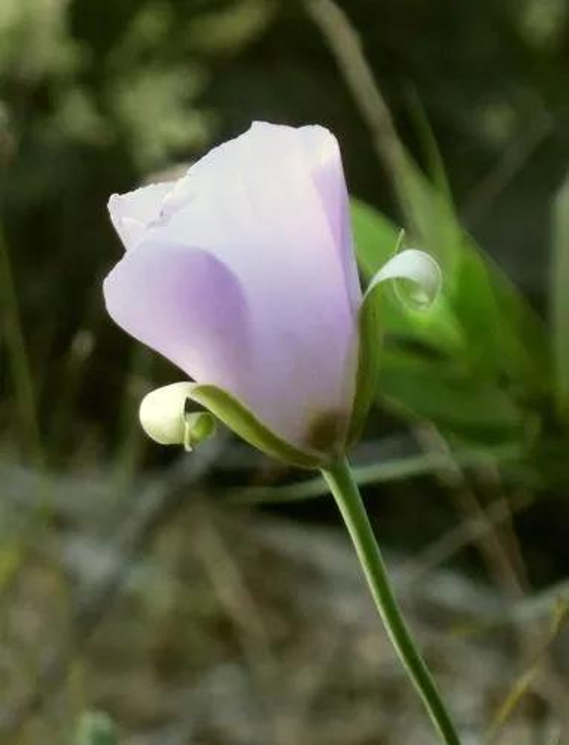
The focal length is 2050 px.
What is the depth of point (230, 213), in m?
0.22
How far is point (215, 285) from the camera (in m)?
0.22
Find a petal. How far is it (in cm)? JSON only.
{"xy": [276, 273], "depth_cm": 22.3}
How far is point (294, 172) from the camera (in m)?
0.22
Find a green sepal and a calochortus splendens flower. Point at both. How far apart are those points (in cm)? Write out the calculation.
Green sepal: at (410, 292), depth ≈ 22.5 cm
Calochortus splendens flower: at (256, 295), depth ≈ 22.5 cm
Gap across the image ≈ 1.7 cm
Depth gap = 22.5 - 22.5 = 0.0 cm
Distance = √(gap across the image² + depth gap²) = √(1.7² + 0.0²) = 1.7 cm
